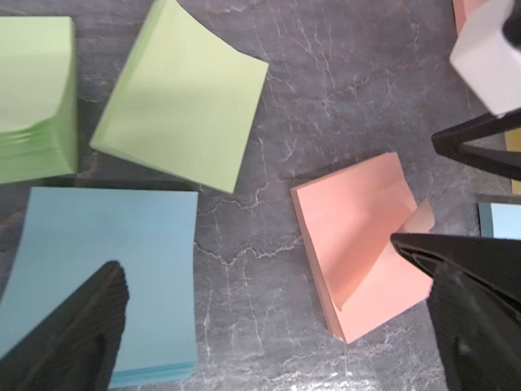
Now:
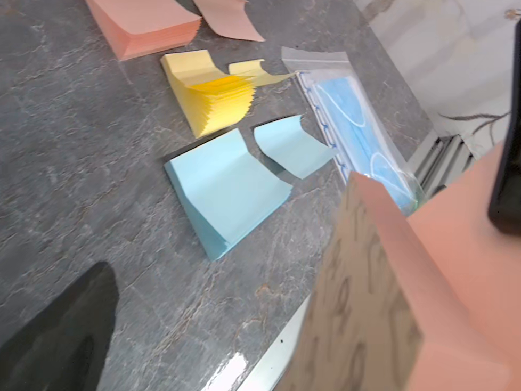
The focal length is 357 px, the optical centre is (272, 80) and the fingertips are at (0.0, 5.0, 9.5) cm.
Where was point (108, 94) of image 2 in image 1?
[450, 109]
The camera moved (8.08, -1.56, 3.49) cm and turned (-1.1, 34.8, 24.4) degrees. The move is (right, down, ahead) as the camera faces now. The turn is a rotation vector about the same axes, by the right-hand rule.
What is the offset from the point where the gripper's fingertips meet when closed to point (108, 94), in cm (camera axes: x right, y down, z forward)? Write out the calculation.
Match in image 1: (450, 109)
Lens distortion: small
With the camera's turn undone = (450, 109) rotated by (1.1, -34.8, -24.4) degrees = (221, 75)
Parallax in x = 221 - 108 = 113 px
Pixels from centre = 221 - 272 = -51 px
Depth = (focal length * move right - pixels from centre * move ahead) / parallax = (357 * 8.08 - (-51) * 3.49) / 113 = (2884.56 - (-177.99)) / 113 = 3062.55 / 113 = 27.1 cm
Right of the camera = (x - centre x) * depth / focal length = (108 - 272) * 27.1 / 357 = -12.4 cm
Down from the camera = (y - centre y) * depth / focal length = (94 - 80) * 27.1 / 357 = 1.1 cm
From the fingertips = (right, down, depth) - fingertips = (-12.4, 1.1, 27.1) - (0.0, 5.0, 9.5) = (-12.4, -3.9, 17.6) cm
If I closed now, would that point be between the fingertips? no
